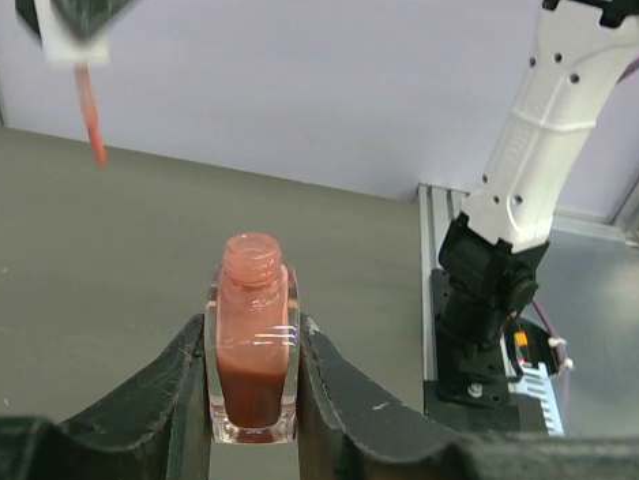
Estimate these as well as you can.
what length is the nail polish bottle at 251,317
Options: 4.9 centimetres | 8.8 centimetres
4.9 centimetres
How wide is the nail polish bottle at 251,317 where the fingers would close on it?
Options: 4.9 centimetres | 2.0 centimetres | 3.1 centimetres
2.0 centimetres
